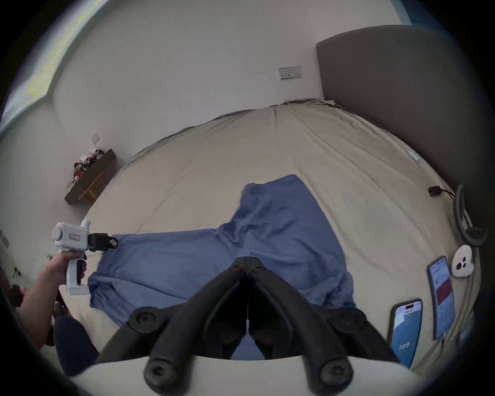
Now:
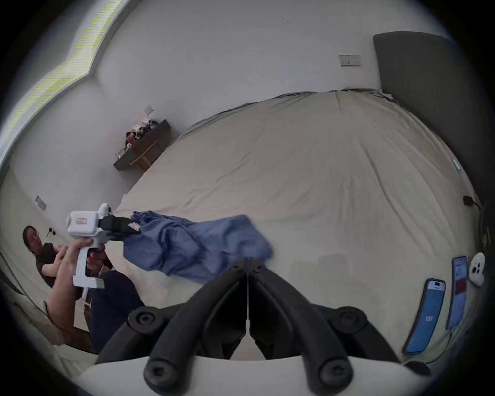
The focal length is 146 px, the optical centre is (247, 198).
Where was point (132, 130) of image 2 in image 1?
[79, 161]
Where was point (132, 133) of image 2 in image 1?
[80, 164]
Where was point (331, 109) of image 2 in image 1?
[266, 125]
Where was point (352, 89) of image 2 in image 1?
[292, 102]
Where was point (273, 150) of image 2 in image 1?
[196, 179]
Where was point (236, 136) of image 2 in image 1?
[167, 165]
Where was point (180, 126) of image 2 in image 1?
[125, 155]
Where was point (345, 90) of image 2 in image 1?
[285, 104]
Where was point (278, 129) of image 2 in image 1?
[207, 153]
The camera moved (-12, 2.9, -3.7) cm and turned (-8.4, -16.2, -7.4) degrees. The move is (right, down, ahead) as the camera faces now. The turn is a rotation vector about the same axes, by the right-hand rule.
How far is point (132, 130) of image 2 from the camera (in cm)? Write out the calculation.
Same point in image 1: (79, 161)
Lens distortion: too large to triangulate
Estimated depth ≈ 134.7 cm
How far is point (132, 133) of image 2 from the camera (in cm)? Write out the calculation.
Same point in image 1: (80, 164)
Lens distortion: too large to triangulate
Estimated depth ≈ 129.0 cm
